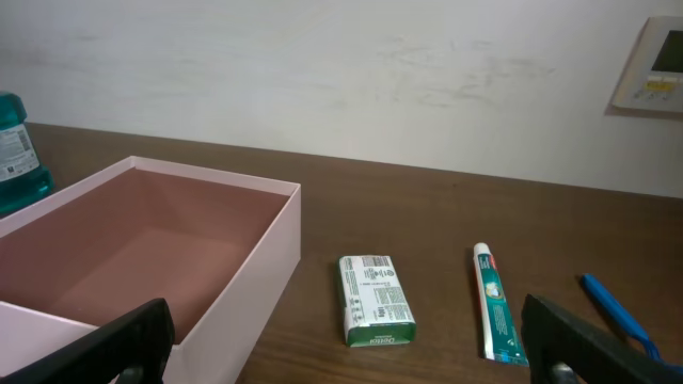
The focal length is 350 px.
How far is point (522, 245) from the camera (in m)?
0.430
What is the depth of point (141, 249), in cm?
37.7
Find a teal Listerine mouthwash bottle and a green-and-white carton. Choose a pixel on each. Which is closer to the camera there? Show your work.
Teal Listerine mouthwash bottle: pixel (27, 185), depth ≈ 44.8 cm
Green-and-white carton: pixel (378, 316), depth ≈ 28.1 cm
Comparison: 28.1 < 44.8
Closer: green-and-white carton
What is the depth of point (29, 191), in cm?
45.1
